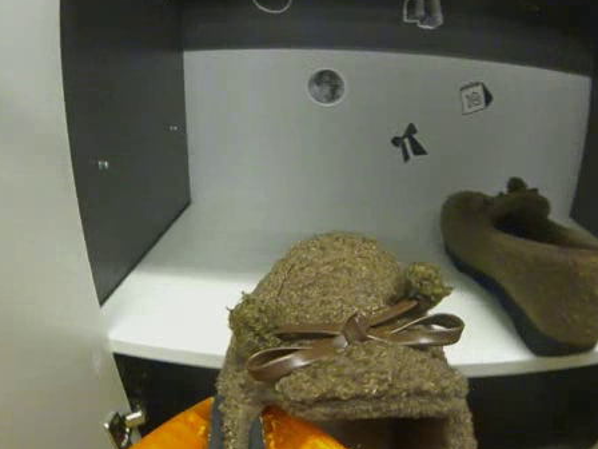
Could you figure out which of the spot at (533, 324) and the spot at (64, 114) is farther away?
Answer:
The spot at (533, 324).
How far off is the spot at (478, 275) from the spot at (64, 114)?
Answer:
~0.334 meters.
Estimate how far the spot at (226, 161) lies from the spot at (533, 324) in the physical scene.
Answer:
~0.366 meters.
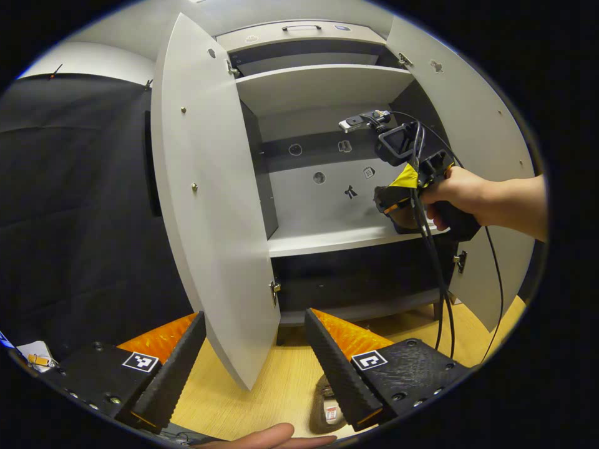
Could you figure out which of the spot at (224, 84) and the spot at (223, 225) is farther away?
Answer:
The spot at (224, 84).
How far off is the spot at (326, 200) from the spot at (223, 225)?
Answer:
~0.452 meters.
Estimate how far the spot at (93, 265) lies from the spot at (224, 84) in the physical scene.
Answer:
~0.828 meters.
